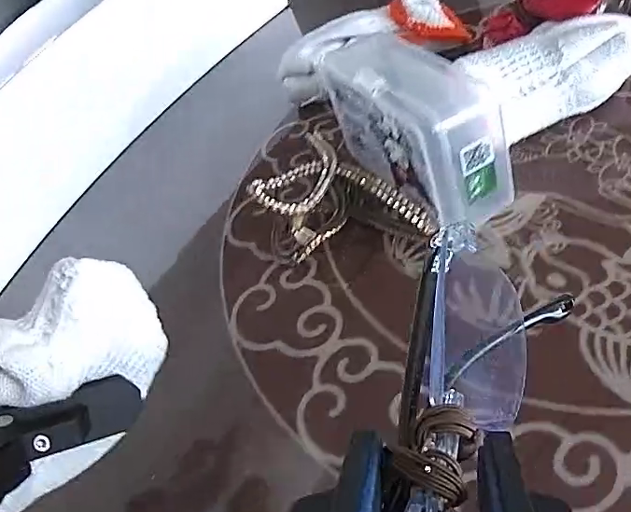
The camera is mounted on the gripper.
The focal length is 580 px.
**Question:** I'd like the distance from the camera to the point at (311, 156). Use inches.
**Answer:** 11.7in

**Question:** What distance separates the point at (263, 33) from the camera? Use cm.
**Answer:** 44.7cm

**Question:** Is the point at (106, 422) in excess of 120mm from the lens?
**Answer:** Yes

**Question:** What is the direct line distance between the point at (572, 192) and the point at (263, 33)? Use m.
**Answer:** 0.319m

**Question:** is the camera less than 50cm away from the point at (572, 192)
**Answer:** Yes

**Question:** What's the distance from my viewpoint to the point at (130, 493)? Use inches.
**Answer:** 8.1in

